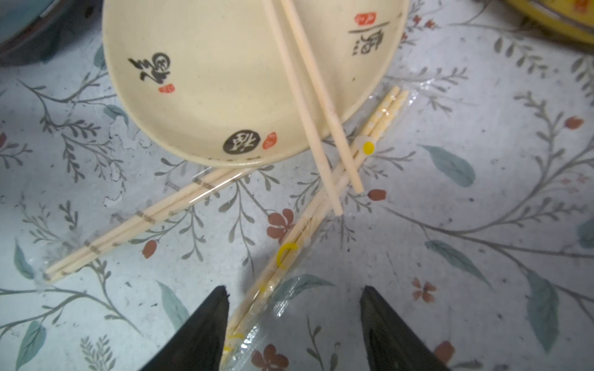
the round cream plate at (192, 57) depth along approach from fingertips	71 mm
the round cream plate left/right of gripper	left
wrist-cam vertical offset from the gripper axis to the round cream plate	up by 94 mm
